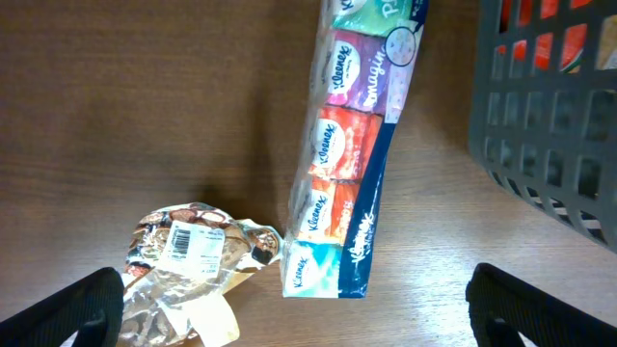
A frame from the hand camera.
| pixel (600,134) distance from lens (inches) | 6.4 |
| pixel (143,173) distance from lens (inches) | 11.2 |
| pixel (336,274) distance from lens (inches) | 10.3 |
| pixel (156,79) distance from lens (inches) | 10.6 |
| pixel (599,158) distance from lens (inches) | 6.4 |
| pixel (308,253) distance from lens (inches) | 10.0 |
| measured depth of pixel (254,39) (inches) | 10.6 |
| distance from pixel (308,253) to pixel (600,134) (inches) | 7.8 |
